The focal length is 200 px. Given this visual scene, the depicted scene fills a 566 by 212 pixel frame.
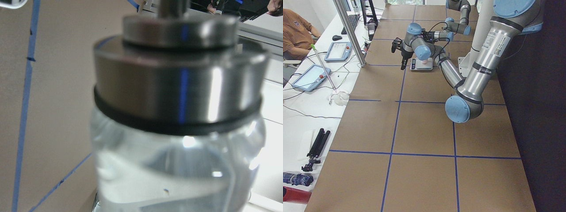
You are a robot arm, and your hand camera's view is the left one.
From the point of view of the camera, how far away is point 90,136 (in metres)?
0.503

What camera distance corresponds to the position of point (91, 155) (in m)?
0.570

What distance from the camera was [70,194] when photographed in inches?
20.25

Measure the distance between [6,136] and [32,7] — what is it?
0.148m

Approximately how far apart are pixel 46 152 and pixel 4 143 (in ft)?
0.340

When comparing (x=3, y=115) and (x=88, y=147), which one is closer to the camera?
(x=3, y=115)

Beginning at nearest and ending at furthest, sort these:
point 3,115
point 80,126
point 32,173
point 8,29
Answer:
point 8,29 → point 3,115 → point 32,173 → point 80,126

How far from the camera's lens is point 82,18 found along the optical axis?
0.308 m

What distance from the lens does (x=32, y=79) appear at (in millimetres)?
249

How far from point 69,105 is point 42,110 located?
6.9 centimetres

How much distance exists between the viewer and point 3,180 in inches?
10.19

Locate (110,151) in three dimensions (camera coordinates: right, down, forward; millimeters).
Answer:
(-46, 65, 291)

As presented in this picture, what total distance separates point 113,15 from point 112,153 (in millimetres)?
277

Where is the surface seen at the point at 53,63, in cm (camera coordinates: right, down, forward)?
(-12.1, -5.7, 27.8)

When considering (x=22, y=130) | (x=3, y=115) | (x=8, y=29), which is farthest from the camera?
(x=22, y=130)

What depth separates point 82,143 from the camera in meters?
0.476

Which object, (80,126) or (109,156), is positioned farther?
(80,126)

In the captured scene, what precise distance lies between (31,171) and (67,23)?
22.6cm

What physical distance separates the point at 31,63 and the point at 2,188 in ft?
0.543

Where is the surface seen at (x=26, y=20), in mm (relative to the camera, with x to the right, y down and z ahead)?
(-120, -89, 212)

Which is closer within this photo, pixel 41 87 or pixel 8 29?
pixel 8 29

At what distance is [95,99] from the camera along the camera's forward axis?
40.0 cm

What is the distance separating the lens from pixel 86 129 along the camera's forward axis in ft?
1.545
